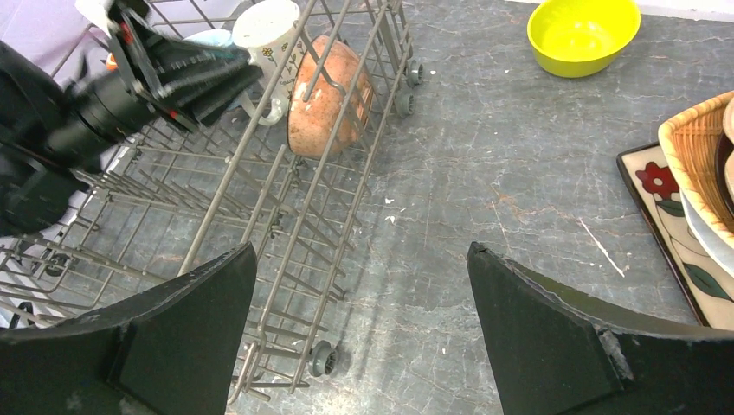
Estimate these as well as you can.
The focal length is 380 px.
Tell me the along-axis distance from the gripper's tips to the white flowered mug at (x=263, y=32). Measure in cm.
34.1 centimetres more.
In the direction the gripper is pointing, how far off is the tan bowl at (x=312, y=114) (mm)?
214 millimetres ahead.
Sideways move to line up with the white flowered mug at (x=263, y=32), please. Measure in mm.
Best guess: 114 millimetres to the left.
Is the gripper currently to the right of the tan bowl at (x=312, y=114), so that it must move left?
yes
